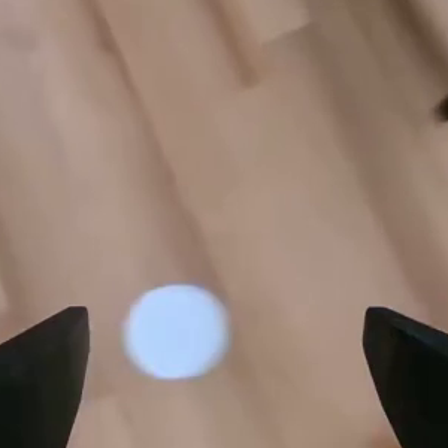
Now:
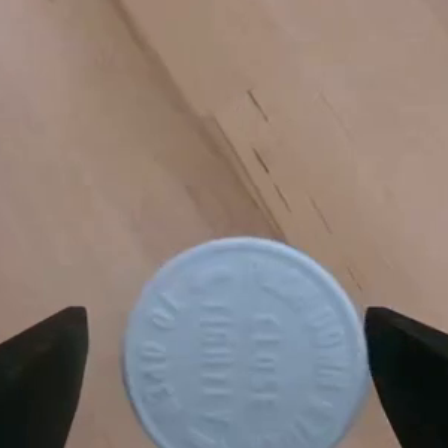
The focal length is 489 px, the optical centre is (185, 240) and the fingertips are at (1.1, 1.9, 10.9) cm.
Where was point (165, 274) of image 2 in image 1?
[149, 296]
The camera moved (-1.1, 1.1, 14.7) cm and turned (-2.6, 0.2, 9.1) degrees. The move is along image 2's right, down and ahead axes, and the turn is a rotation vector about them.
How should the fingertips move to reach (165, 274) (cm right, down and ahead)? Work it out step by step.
Same point in image 1: (149, 296)
Lens distortion: small, but the parallax is too slight for a reliable depth
Depth ≈ 8.9 cm
Right of the camera = (x - centre x) × depth / focal length = (165 - 185) × 8.9 / 489 = -0.4 cm
Down from the camera = (y - centre y) × depth / focal length = (274 - 240) × 8.9 / 489 = 0.6 cm
Offset = (right, down, depth) - fingertips = (-0.4, 0.6, 8.9) - (1.1, 1.9, 10.9) = (-1.5, -1.3, -2.0) cm
Between the fingers? no
